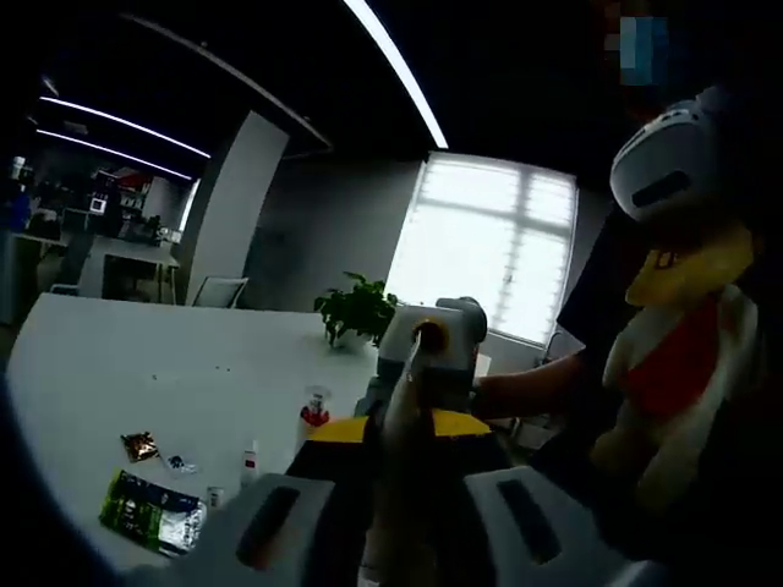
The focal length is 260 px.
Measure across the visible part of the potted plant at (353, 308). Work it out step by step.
Real size ≈ 34.2 cm
Edge pixels: (342, 346), (363, 276)
Size in the image = sqrt((363 - 342)^2 + (346 - 276)^2) = 73 px
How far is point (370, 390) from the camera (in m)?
0.186
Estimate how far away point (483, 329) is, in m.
0.212
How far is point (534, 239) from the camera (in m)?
2.291
